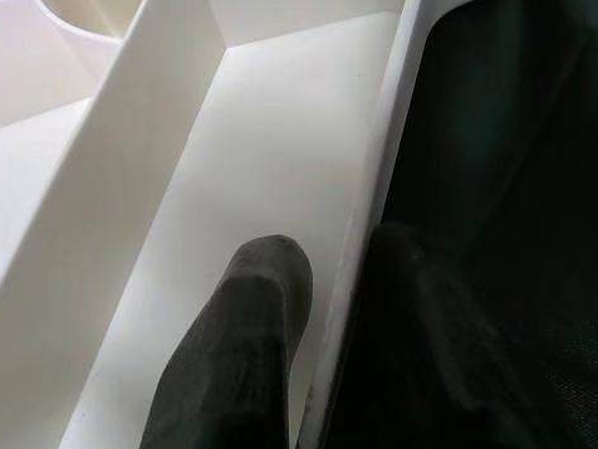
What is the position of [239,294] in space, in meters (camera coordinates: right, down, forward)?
(-0.008, 0.010, 0.070)

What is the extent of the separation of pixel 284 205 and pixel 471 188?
4.3cm

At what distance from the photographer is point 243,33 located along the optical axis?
16.6cm

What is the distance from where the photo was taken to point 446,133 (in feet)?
0.416

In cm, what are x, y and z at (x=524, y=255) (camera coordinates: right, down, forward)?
(4.7, 0.6, 10.6)

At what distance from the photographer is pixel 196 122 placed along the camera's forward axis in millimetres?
157

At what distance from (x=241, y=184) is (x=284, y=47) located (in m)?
0.060

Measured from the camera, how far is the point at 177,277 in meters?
0.122

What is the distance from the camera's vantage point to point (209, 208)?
0.411ft

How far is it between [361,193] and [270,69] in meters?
0.092

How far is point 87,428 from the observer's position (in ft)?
0.360

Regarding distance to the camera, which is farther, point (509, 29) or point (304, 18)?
point (304, 18)

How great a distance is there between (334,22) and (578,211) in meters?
0.093

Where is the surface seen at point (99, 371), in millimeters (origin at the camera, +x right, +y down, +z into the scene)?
(-46, 34, 117)

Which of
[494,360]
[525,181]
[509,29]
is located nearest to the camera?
[494,360]

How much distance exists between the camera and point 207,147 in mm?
152

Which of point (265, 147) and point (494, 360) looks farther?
point (265, 147)

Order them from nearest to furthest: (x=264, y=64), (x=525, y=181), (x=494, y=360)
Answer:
(x=494, y=360), (x=525, y=181), (x=264, y=64)

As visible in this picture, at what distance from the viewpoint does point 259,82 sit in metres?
0.157

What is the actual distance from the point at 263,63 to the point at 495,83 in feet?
0.231

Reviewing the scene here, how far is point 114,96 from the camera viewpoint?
0.127 m

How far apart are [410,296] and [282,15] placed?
0.120 meters
